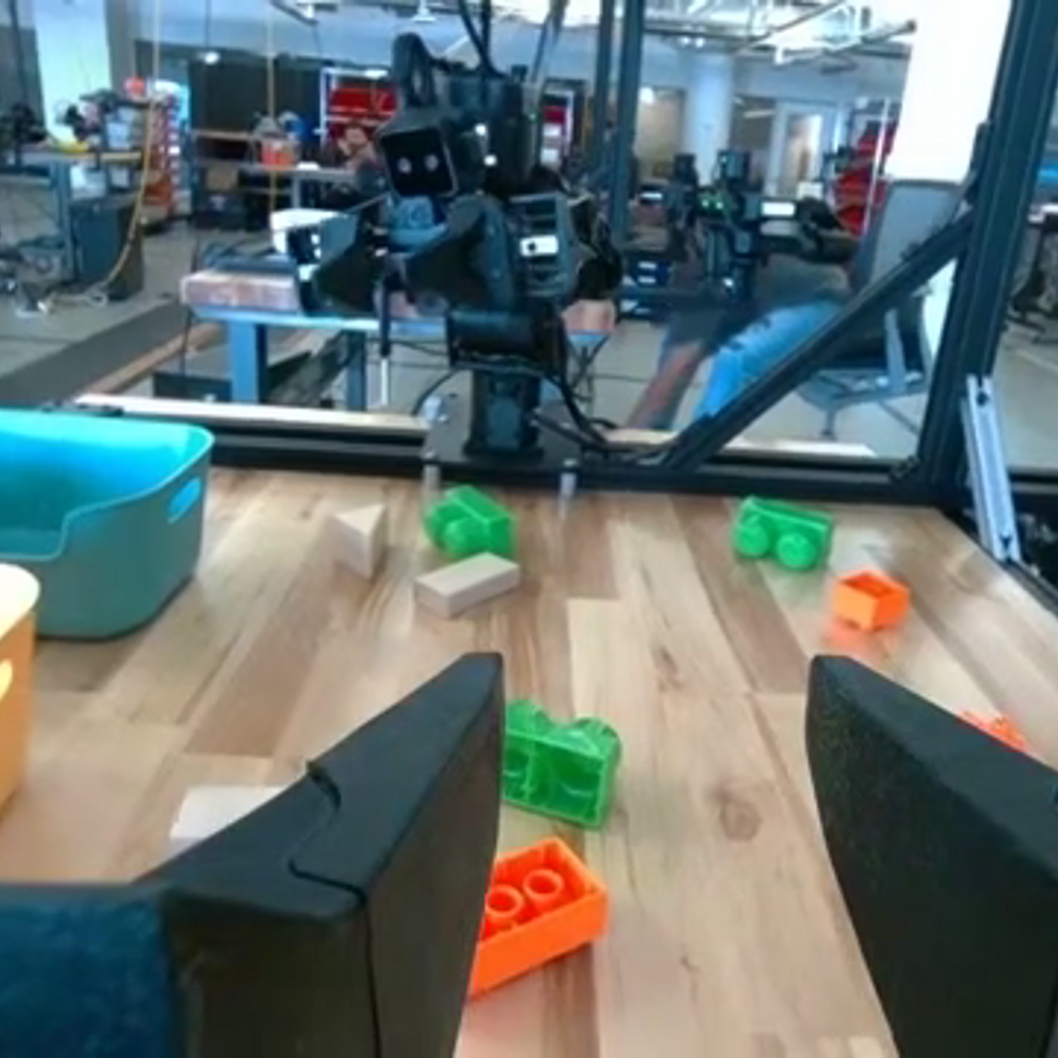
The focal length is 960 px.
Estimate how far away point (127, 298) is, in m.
4.507
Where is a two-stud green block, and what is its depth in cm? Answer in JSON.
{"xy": [465, 524], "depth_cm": 60.9}
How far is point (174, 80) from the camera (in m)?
4.109
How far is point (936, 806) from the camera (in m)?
0.077
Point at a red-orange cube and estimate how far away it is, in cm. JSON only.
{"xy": [868, 598], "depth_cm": 55.7}
